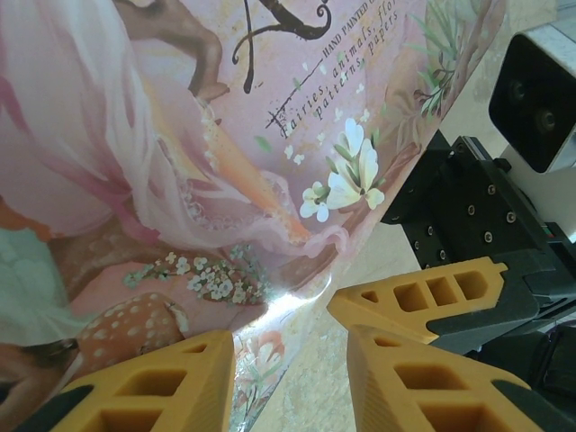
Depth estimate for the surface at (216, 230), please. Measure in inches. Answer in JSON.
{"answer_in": 3.4}
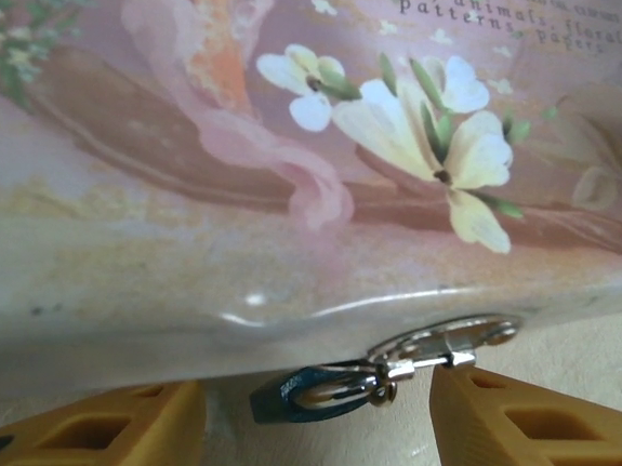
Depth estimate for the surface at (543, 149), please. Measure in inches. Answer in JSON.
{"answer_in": 2.6}
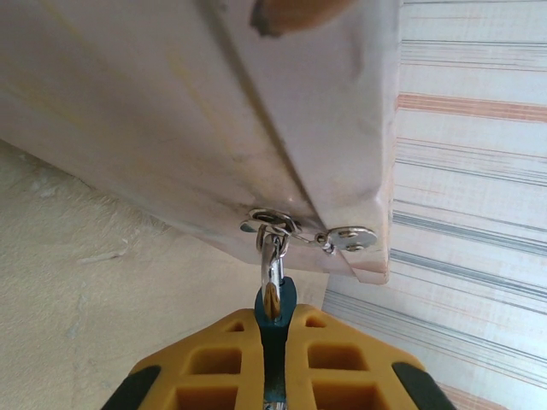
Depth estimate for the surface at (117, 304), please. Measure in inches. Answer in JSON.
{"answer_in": 6.3}
